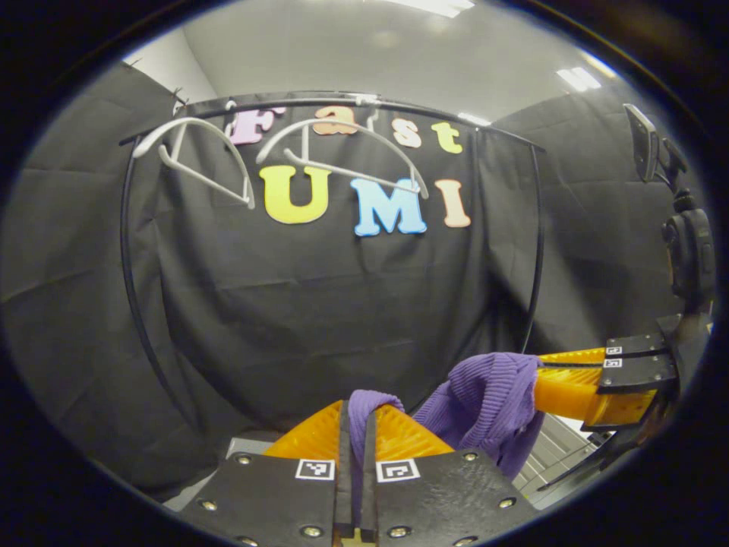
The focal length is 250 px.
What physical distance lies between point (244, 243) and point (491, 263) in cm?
110.3

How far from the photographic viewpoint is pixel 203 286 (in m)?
0.821

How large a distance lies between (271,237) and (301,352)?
545 millimetres

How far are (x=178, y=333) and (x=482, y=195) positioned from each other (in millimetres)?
1601

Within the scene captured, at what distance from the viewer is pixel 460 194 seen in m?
1.045

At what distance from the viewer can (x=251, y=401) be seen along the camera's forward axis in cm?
90.4

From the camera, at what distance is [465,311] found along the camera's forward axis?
1094 millimetres

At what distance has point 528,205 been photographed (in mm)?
1064

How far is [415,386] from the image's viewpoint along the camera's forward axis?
1085 millimetres

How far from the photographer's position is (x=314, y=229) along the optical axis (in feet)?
3.034

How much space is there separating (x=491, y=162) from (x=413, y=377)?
133.6 cm

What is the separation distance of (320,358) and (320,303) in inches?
10.91

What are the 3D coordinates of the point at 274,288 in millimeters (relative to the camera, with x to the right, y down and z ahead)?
(-350, 66, 899)

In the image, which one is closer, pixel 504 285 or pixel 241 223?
pixel 241 223

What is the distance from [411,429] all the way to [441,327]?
1.061 metres

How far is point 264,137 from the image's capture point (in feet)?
2.746

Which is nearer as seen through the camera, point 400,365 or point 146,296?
point 146,296

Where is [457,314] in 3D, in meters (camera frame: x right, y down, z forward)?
(0.449, 0.219, 1.092)

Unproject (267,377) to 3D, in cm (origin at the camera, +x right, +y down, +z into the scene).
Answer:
(-41.8, 52.0, 91.0)

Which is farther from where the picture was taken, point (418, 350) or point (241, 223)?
point (418, 350)

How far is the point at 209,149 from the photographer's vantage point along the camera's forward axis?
79.7 centimetres
